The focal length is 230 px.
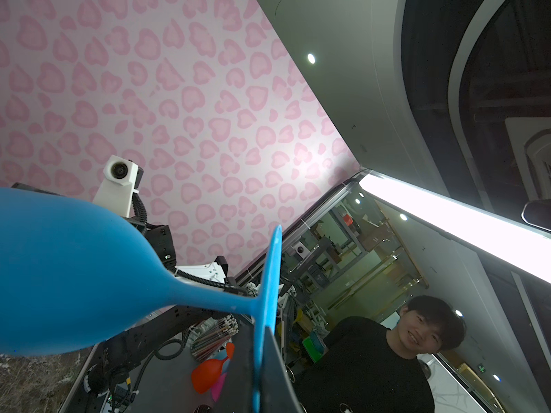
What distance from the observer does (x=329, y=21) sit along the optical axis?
7.097 ft

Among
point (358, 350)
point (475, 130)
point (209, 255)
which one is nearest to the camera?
point (209, 255)

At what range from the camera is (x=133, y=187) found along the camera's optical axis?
0.31 meters

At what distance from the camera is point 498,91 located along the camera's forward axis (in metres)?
1.76

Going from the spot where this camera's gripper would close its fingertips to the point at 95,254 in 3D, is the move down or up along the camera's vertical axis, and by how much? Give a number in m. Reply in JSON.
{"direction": "up", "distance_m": 0.030}

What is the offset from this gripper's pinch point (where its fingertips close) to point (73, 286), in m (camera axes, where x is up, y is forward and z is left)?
(0.017, 0.001, 0.080)

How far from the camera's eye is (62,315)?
0.09m

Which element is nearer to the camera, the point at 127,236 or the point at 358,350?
the point at 127,236

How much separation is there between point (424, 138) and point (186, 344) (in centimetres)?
270.4

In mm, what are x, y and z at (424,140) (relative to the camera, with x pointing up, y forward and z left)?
(622, 2508, -1496)

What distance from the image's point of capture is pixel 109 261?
10.4 cm

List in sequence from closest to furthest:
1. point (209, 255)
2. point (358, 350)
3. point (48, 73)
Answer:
point (48, 73)
point (209, 255)
point (358, 350)

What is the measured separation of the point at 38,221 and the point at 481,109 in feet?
7.97

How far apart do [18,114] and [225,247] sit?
0.72 meters

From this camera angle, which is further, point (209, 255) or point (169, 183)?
point (209, 255)

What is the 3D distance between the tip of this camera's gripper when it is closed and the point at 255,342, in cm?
1.7

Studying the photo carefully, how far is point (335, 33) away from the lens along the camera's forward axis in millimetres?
2210

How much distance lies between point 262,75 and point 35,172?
750mm

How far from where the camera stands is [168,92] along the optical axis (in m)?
0.67

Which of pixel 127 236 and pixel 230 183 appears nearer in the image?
pixel 127 236

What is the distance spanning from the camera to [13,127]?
0.59 metres

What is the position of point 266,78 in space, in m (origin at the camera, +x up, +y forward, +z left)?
(0.376, 0.730, 0.032)

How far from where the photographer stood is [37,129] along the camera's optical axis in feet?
1.98

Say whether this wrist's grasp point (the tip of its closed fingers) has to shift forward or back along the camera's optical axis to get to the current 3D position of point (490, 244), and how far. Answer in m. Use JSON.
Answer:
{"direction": "forward", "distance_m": 0.365}

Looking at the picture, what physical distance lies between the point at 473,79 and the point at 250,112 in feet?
6.34

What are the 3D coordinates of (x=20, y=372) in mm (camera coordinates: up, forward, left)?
(-328, 433, 535)

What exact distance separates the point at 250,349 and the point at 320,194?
0.83 m
